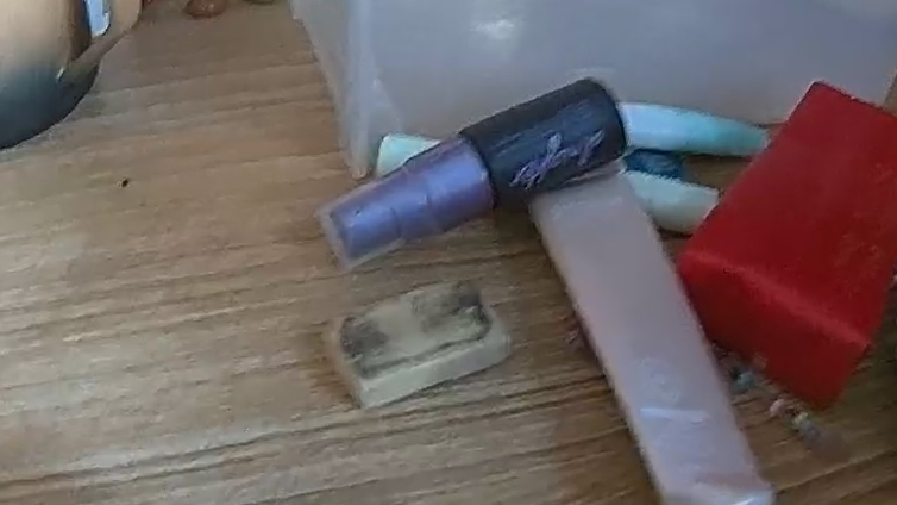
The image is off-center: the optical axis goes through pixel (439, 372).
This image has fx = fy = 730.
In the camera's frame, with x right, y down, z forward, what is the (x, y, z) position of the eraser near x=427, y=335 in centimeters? (-0.4, -0.3, 17.3)
